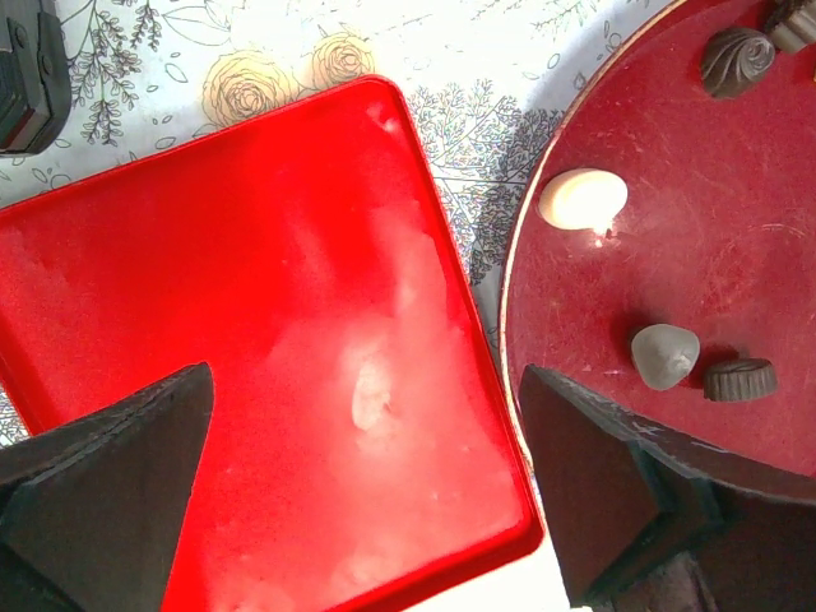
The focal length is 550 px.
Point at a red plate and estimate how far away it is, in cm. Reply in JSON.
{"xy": [250, 255], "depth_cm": 24.0}
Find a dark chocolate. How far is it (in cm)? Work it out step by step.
Position in the image: (738, 56)
Opposite edges: (711, 38), (756, 83)
Apparent span = sqrt((756 - 711)**2 + (83 - 38)**2) = 64 px
True span ~ 2.8 cm
Distance from the camera = focal length * true span / apparent span = 550 * 2.8 / 64 = 24.1 cm
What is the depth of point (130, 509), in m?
0.100
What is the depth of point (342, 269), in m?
0.247
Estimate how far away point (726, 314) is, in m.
0.278
